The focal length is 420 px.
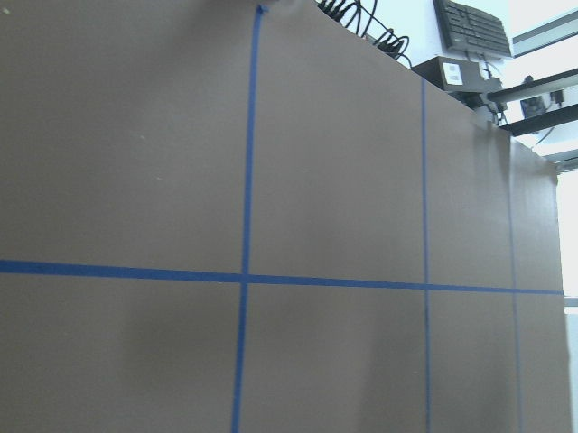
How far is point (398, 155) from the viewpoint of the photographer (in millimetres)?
705

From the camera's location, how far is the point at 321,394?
0.532 m

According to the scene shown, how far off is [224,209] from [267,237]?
65 mm

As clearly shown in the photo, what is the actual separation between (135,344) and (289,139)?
0.305 metres

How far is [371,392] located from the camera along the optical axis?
0.595m

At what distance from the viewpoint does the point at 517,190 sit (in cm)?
101.1

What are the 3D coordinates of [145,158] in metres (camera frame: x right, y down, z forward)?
(-0.140, -0.059, 0.410)

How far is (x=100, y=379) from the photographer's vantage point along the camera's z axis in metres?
0.359

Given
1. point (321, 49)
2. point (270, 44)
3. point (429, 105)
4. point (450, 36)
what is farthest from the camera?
point (450, 36)

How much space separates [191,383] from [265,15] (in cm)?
44.4

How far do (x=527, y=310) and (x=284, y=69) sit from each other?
826 mm

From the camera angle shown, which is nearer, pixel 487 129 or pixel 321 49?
pixel 321 49

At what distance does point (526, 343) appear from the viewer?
0.960 meters

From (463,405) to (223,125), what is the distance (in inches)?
25.70

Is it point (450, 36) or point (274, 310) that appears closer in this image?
point (274, 310)

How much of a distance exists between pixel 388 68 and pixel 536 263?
0.682 metres

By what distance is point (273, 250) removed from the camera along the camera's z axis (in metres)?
0.501

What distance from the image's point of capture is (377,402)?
604 millimetres

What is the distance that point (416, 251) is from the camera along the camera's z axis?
0.712 metres

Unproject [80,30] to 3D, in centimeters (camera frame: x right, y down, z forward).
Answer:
(-19.3, -17.5, 38.8)

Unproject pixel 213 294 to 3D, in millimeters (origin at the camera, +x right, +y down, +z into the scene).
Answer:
(-79, 80, 441)

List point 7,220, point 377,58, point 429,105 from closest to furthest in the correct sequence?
1. point 7,220
2. point 377,58
3. point 429,105

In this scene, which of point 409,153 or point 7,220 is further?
point 409,153
